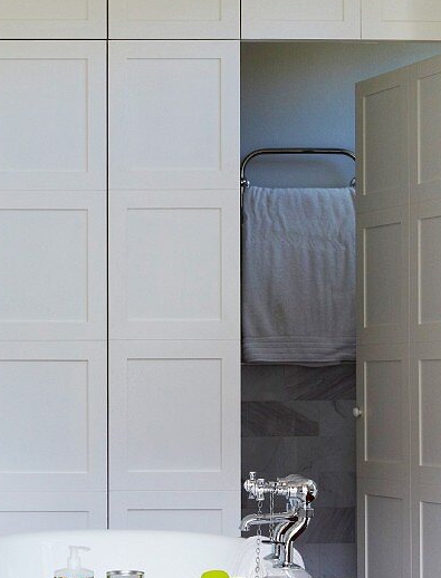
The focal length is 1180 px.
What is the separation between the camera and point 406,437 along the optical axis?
14.4 ft

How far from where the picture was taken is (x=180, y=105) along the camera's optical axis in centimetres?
413

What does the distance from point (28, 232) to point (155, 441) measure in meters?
0.84

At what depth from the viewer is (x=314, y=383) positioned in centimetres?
523

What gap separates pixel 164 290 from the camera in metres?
4.07

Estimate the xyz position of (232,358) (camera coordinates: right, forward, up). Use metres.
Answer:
(0.04, 4.06, -0.24)

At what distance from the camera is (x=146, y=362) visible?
4036mm

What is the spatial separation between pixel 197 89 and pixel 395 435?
149 centimetres

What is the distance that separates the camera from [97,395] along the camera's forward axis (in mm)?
4004

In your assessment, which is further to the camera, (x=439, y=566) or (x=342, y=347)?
(x=342, y=347)

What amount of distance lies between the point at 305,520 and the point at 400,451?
1.73 metres

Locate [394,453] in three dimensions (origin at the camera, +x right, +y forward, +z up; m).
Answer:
(0.66, 4.47, -0.63)

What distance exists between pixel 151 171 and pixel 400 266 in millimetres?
1063

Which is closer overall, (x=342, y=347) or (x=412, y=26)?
(x=412, y=26)

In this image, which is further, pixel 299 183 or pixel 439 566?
pixel 299 183

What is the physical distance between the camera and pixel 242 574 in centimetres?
295

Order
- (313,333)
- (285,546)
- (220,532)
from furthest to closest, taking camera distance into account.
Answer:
(313,333)
(220,532)
(285,546)

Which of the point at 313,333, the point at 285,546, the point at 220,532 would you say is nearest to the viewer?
the point at 285,546

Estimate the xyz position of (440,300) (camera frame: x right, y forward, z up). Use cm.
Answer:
(79, 429, -5)

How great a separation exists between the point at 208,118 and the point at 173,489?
1.29 meters

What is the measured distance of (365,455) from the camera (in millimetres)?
4635

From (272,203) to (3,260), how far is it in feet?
4.72

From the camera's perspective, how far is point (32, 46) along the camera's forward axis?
4.10 metres
